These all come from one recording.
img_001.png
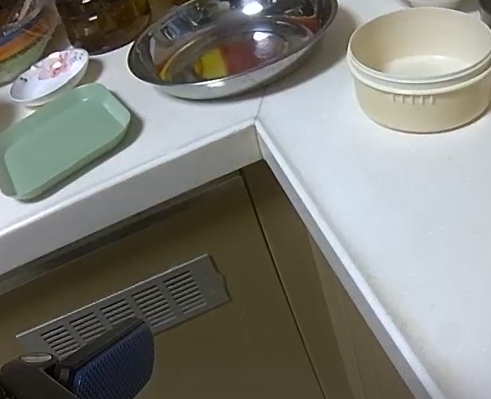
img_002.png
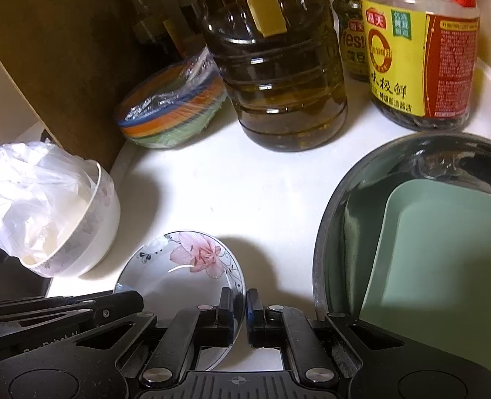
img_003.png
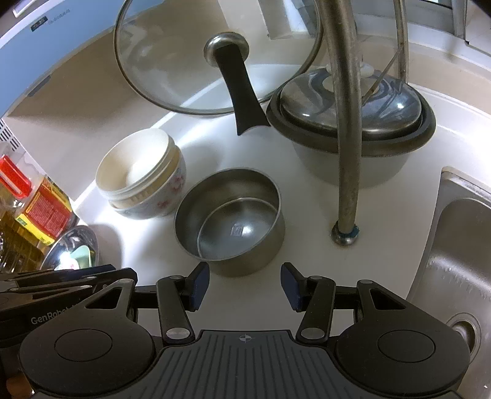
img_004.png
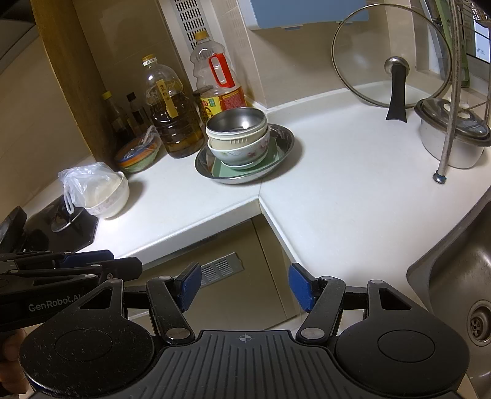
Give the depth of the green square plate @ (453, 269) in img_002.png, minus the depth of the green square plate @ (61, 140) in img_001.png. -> -41.4 centimeters.
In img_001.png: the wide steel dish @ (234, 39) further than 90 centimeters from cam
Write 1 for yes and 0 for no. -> 0
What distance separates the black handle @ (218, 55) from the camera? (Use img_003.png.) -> About 26.8 centimeters.
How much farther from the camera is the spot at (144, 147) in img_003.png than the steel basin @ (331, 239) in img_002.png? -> 16.8 centimeters.
